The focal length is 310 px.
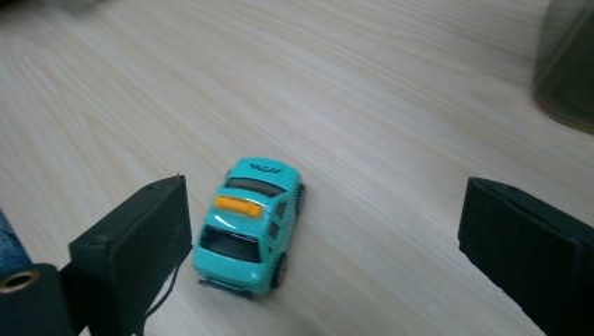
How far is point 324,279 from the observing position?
0.14 m

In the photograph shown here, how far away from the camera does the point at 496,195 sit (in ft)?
0.25

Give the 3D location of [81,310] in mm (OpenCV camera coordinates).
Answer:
(-41, 27, 58)

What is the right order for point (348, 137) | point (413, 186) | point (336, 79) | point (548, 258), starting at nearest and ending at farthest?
point (548, 258)
point (413, 186)
point (348, 137)
point (336, 79)

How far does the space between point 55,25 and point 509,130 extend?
37.4cm

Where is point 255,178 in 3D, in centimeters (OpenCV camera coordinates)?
(-1.9, 0.5, 14.5)

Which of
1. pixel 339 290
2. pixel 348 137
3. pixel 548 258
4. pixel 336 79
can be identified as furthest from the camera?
pixel 336 79

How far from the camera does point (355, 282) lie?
141 mm

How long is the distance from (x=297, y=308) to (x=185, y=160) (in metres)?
0.11

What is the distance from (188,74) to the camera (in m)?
0.23

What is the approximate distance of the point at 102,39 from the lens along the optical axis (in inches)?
10.13

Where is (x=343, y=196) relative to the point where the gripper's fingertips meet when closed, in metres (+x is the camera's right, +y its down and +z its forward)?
(0.017, 0.009, 0.051)

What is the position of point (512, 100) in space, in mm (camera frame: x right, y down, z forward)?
(134, -42, 188)

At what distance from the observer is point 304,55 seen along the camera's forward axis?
22.5 cm

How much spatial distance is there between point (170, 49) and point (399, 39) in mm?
179

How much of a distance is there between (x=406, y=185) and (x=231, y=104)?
0.12m

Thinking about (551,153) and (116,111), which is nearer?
(551,153)

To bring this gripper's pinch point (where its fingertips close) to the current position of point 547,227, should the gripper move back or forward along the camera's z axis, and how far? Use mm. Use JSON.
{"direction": "back", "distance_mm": 48}

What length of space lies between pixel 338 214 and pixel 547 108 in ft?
0.46

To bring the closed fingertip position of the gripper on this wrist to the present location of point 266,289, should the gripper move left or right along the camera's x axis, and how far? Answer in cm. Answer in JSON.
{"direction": "left", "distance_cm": 2.2}

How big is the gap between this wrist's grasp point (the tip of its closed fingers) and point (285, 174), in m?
0.04

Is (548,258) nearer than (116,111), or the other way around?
(548,258)

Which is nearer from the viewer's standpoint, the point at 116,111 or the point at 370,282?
the point at 370,282

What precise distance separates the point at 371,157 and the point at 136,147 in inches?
5.77

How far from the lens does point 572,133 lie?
172 mm

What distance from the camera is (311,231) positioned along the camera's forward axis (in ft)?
0.51

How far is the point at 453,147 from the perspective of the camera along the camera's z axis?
6.84 inches
